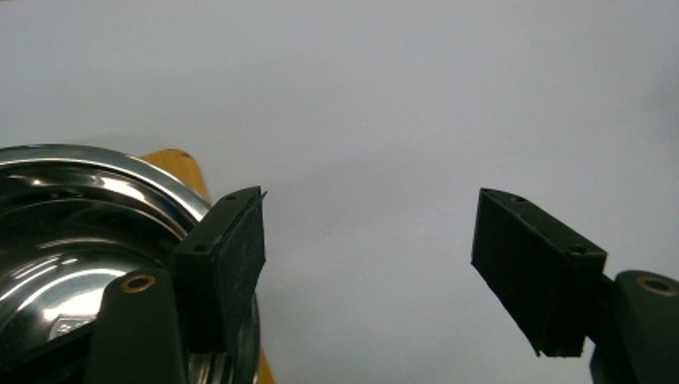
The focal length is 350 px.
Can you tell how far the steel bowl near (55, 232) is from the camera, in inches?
5.4in
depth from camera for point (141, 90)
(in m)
0.191m
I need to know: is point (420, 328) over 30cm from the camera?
No
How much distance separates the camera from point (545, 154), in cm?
23.2cm
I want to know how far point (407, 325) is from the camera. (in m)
0.172m
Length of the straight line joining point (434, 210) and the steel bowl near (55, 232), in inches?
7.0in
